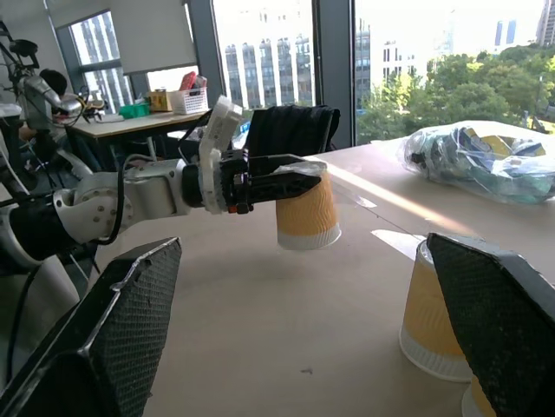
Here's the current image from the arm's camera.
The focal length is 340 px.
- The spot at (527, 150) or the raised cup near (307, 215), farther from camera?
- Probably the spot at (527, 150).
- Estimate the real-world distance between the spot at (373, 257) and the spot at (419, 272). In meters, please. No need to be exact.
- Best guess: 0.16 m.
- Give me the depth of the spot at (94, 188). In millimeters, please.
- 337 mm.
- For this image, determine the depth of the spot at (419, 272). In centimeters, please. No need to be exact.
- That's 24 cm.
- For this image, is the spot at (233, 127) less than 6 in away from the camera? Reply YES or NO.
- NO
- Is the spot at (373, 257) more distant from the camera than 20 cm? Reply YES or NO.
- YES
